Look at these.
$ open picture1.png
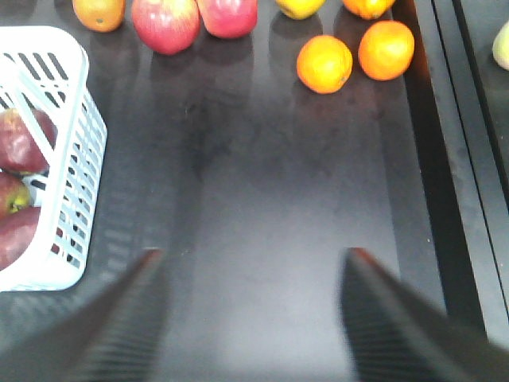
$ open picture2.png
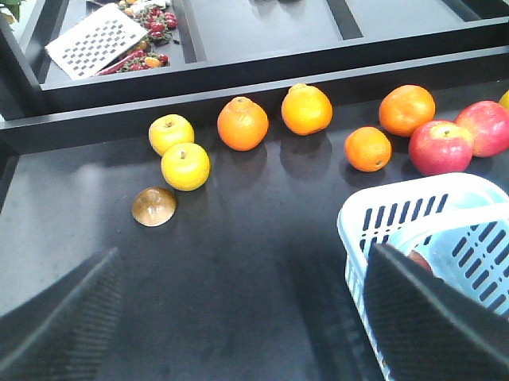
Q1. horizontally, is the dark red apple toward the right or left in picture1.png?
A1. Left.

